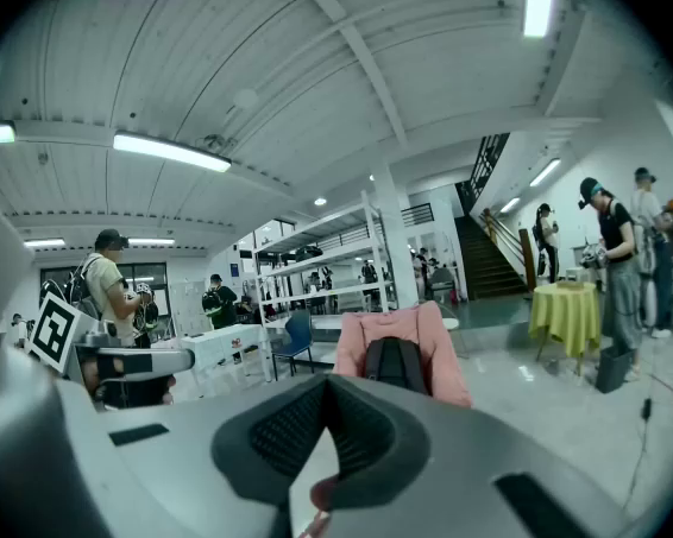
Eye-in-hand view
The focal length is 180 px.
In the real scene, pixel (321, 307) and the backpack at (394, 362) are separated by 4.11 m, point to point.
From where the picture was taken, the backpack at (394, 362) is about 0.79 m away.
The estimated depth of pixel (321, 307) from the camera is 4.80 m.
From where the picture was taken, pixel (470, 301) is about 3.23 m away.
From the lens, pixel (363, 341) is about 1.11 m away.
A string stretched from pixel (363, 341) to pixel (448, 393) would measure 0.62 m.
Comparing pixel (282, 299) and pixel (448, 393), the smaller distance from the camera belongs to pixel (448, 393).
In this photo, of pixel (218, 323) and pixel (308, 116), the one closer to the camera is pixel (308, 116).
